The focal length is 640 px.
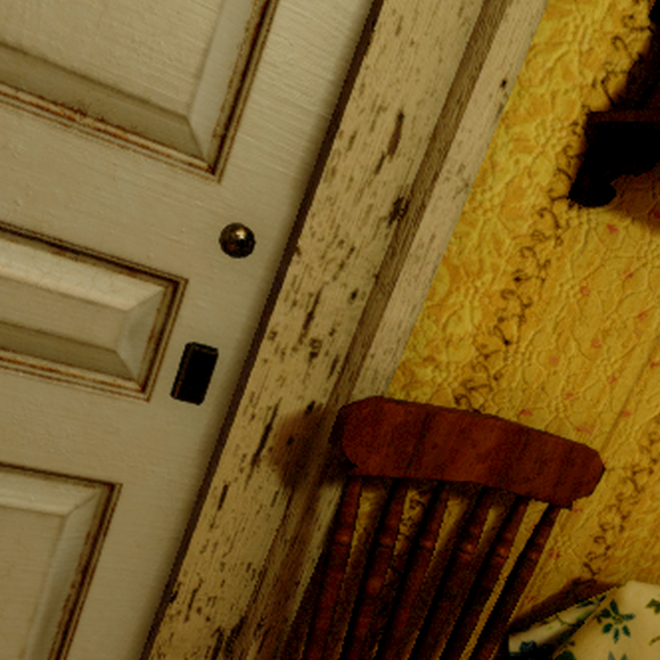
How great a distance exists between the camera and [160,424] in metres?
1.06

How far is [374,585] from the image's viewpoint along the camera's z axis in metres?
1.00

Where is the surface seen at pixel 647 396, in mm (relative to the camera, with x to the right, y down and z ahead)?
(646, 142, 1337)

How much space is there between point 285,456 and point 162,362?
0.27 meters

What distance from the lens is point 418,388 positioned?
3.77ft

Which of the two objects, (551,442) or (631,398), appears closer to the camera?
(551,442)

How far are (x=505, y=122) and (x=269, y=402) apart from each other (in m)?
0.60

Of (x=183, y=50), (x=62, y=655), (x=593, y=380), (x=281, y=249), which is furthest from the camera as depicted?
(x=593, y=380)

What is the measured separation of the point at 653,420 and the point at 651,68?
685 millimetres

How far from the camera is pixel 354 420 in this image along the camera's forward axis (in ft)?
2.95

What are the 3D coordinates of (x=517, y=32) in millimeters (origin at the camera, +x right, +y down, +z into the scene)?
(269, -429, 970)

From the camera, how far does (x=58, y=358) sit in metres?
0.99

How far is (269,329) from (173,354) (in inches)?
6.5

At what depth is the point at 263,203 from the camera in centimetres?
102

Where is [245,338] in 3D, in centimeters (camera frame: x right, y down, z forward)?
(-15, 2, 107)

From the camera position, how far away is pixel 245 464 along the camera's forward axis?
1.07 meters

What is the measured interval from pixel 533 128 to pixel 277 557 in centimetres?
85

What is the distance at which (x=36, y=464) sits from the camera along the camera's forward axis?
39.6 inches

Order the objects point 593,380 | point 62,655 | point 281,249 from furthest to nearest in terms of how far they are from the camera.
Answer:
1. point 593,380
2. point 62,655
3. point 281,249

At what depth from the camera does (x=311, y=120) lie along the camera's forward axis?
1.01 meters

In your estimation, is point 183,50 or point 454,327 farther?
point 454,327

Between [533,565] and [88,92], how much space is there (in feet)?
3.54

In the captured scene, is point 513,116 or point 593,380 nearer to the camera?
point 513,116
